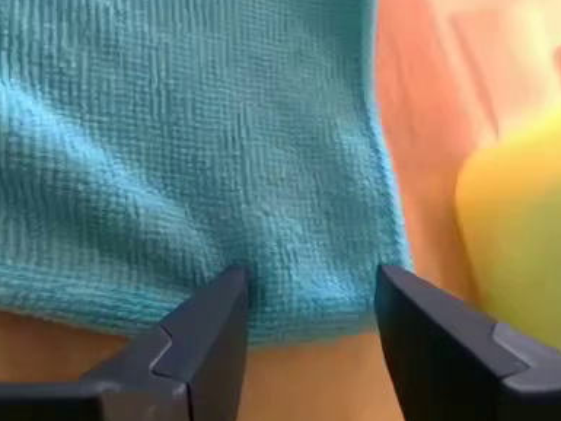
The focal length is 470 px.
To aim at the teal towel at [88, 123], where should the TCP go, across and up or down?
5.1 cm left / 3.6 cm up
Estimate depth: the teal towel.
About 10.4 cm
